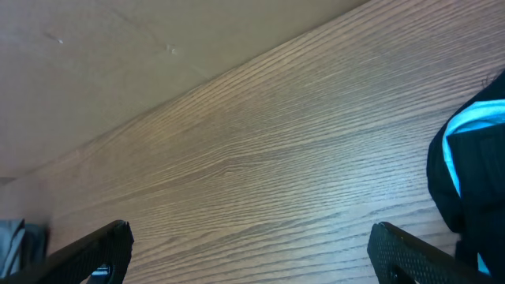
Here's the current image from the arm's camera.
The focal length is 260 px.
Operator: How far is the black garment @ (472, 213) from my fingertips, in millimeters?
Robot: 227 mm
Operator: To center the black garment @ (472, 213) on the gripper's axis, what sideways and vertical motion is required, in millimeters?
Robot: 189 mm right, then 75 mm down
